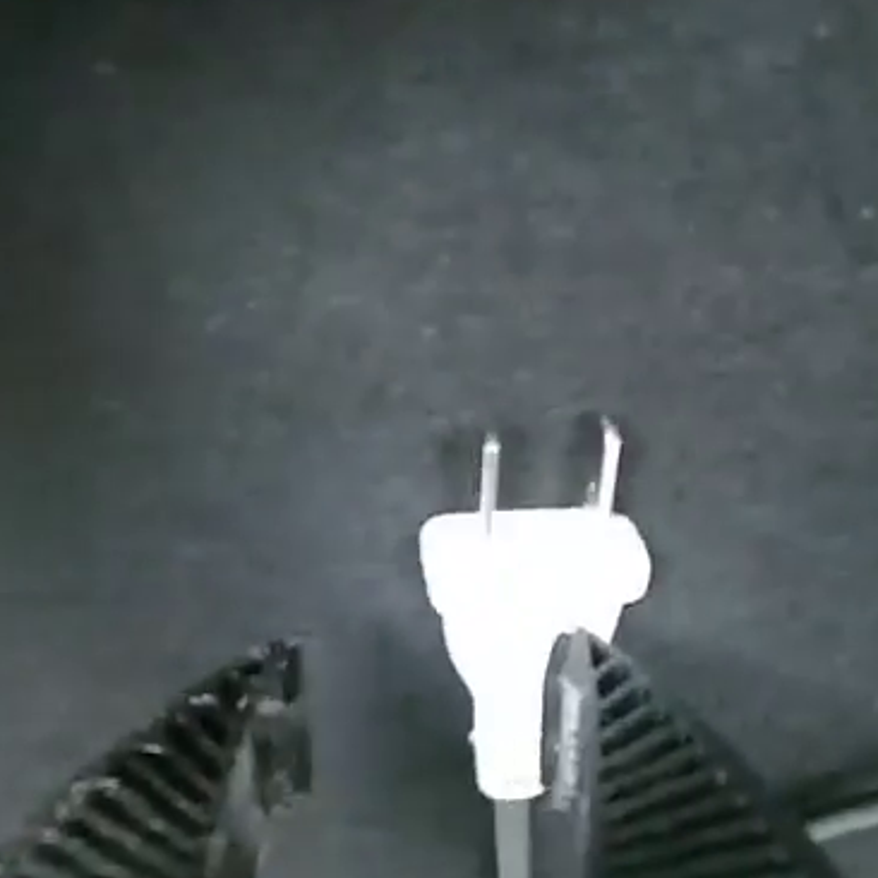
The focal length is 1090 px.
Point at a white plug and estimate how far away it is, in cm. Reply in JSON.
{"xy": [524, 576], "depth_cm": 12.6}
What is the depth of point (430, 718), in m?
0.14
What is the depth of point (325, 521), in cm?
13.0
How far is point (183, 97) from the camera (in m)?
0.11
